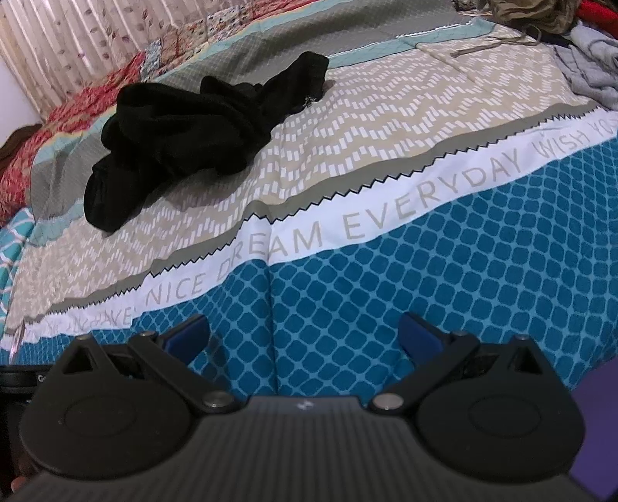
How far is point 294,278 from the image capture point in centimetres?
17.6

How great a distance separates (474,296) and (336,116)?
224mm

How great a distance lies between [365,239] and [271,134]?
0.204m

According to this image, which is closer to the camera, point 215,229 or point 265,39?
point 215,229

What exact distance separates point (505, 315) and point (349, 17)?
64.7 cm

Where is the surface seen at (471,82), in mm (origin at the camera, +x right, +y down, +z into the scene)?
(183, -177, 232)

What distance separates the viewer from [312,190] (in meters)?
0.216

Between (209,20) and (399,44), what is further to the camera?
(209,20)

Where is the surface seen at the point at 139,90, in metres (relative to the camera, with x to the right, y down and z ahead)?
(-0.153, -0.149, 0.212)

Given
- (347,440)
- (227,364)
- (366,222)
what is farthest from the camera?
(366,222)

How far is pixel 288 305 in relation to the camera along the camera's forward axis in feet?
0.551

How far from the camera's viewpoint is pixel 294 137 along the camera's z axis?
0.954ft

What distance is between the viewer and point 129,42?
91.9 centimetres

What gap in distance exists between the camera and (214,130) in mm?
250

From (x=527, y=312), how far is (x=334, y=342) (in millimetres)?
103

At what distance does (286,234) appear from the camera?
0.198 metres

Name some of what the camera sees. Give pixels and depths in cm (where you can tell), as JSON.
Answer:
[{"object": "grey garment", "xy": [591, 65]}, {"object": "red floral quilt", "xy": [77, 112], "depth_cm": 80.4}, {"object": "curtain", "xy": [77, 39]}]

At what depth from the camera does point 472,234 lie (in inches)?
5.60
